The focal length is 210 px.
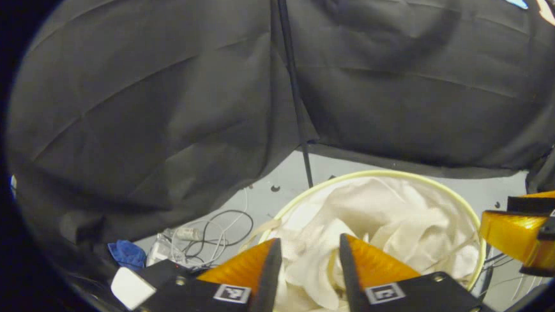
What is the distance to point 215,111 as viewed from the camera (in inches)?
28.86

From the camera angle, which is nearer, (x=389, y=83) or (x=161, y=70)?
(x=161, y=70)

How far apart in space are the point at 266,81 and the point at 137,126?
1.781 ft

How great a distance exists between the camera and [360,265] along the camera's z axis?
9.8 centimetres

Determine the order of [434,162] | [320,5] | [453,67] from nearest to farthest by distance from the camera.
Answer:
[453,67], [320,5], [434,162]

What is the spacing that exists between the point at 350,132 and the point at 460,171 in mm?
637

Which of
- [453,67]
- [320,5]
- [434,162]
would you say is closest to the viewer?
[453,67]

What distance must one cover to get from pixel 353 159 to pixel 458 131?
21.55 inches

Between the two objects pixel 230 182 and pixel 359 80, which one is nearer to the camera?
pixel 359 80

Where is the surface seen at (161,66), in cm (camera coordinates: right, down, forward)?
(-39.5, -31.5, 53.1)

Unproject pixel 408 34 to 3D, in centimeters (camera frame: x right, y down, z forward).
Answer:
(46.3, -50.2, 50.1)

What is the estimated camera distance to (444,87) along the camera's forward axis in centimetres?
54.9

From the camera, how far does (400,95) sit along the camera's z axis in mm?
681

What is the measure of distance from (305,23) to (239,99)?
0.457 m

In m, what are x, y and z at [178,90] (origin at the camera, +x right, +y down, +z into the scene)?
(-0.351, -0.243, 0.613)

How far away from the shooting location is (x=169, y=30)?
1.576 ft

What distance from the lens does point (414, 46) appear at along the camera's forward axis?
1.707 feet

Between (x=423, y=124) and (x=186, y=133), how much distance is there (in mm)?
969

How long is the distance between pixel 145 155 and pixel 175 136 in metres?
0.148

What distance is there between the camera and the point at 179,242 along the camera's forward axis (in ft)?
2.662

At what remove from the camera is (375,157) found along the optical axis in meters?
0.928

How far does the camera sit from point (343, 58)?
703mm

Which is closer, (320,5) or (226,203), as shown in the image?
(320,5)
